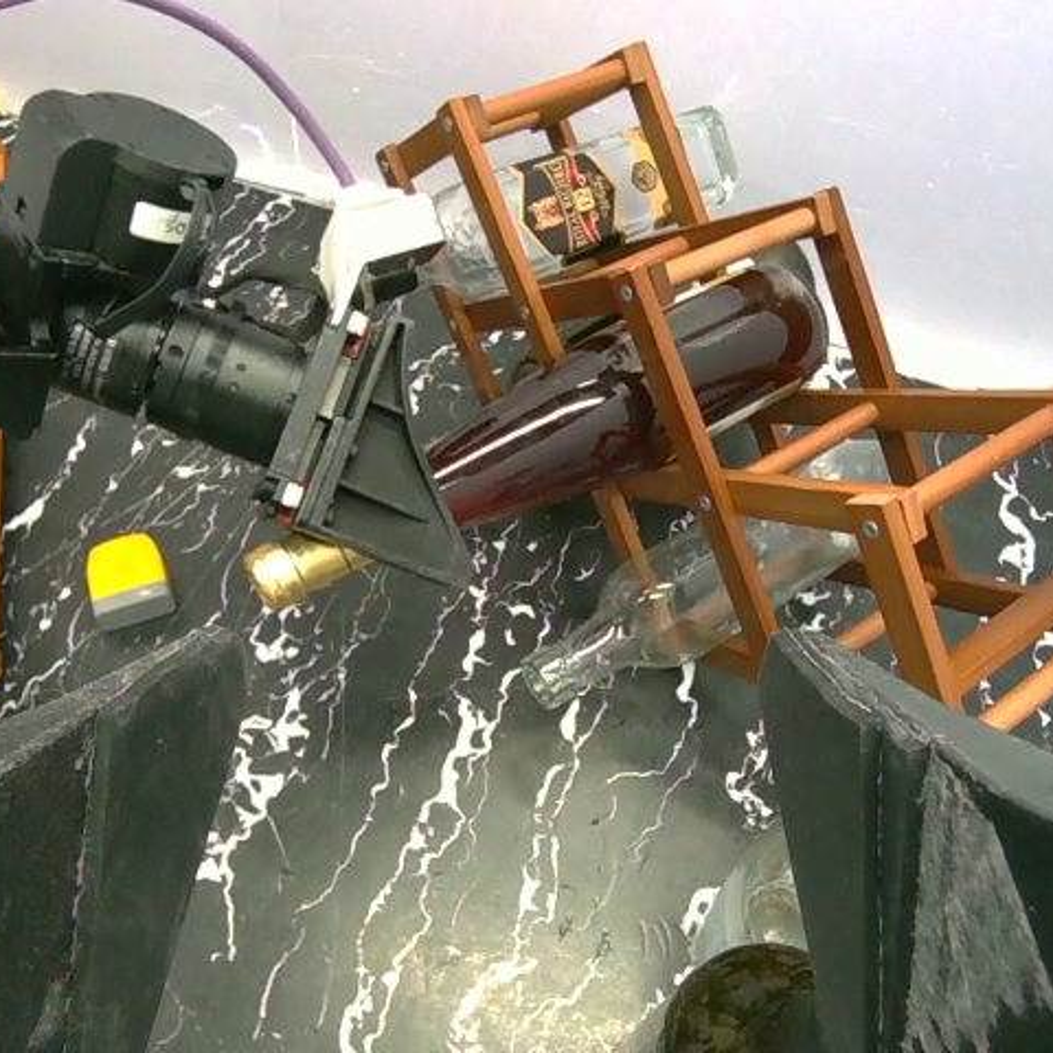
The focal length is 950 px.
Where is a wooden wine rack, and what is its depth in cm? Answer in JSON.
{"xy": [626, 284], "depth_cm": 42.3}
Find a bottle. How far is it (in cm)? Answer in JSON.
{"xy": [589, 196], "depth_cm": 56.2}
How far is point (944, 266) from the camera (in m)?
0.693
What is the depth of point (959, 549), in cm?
64.1
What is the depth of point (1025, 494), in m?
0.670
